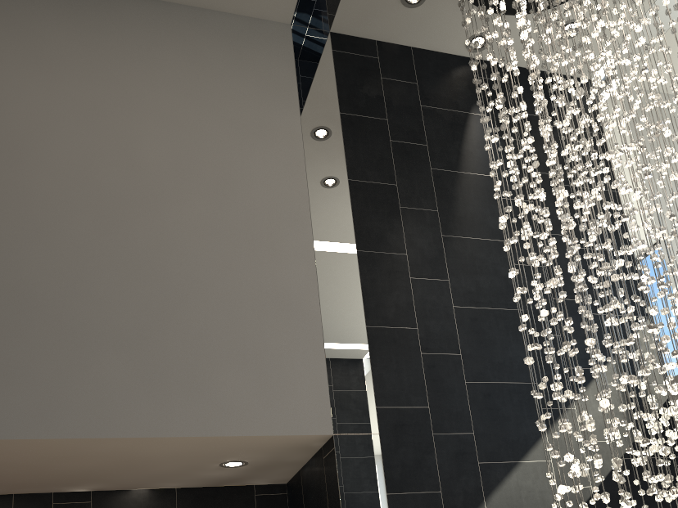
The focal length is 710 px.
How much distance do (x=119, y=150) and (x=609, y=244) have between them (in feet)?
9.84

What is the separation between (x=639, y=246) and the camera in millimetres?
3535

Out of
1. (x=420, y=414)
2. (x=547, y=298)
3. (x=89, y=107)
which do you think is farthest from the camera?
(x=547, y=298)

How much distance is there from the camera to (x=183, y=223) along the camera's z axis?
4.61m

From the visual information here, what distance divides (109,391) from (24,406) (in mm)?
439

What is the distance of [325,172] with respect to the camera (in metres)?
5.16

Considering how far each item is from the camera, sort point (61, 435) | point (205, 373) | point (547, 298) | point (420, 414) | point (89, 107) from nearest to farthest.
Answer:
point (61, 435) < point (205, 373) < point (420, 414) < point (89, 107) < point (547, 298)

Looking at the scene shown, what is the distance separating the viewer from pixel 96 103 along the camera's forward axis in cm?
488

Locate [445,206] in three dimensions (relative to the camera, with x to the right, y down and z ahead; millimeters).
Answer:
(769, -328, 5330)

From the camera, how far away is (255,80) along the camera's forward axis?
17.6 ft

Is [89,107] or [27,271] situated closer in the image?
[27,271]

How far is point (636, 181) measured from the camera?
13.7ft

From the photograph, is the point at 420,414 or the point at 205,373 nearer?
the point at 205,373

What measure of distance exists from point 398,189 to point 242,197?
114 centimetres

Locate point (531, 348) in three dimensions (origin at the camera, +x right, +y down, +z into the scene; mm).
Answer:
(1138, 549, 4152)

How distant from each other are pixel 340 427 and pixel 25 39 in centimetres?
314

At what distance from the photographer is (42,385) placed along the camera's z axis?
12.6 ft

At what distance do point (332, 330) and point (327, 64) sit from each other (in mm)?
2142

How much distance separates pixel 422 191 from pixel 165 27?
2.06m

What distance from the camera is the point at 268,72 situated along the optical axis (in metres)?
5.45

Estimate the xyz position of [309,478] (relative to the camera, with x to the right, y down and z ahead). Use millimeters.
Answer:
(-209, 1496, 4611)

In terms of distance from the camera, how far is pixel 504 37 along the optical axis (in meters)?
6.04
